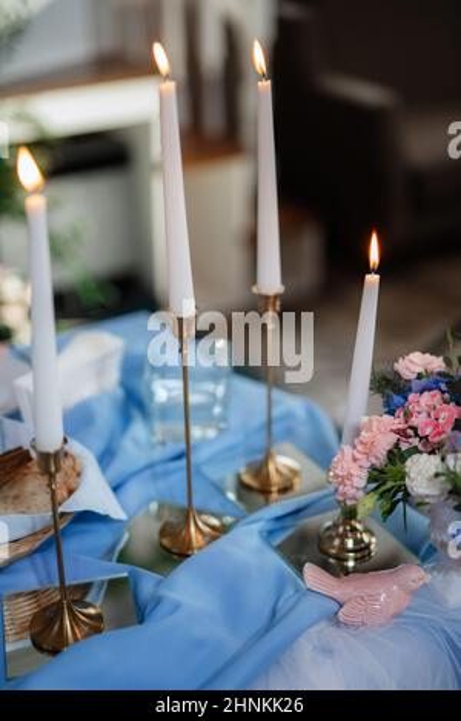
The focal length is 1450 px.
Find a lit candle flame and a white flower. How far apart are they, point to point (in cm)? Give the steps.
Lit candle flame: at (28, 171), depth ≈ 112.6 cm
White flower: at (426, 477), depth ≈ 122.9 cm
Gap in the image plane ≈ 40.7 cm
Depth gap = 122.9 − 112.6 = 10.3 cm
Total distance = √(gap in the image plane² + depth gap²) = √(40.7² + 10.3²) = 42.0 cm
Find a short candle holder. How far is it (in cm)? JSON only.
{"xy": [192, 520], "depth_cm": 143.3}
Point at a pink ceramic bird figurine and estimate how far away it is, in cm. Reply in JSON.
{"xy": [368, 592], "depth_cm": 129.8}
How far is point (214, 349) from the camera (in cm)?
167.3
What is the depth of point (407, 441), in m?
1.276
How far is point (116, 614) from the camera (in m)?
1.326
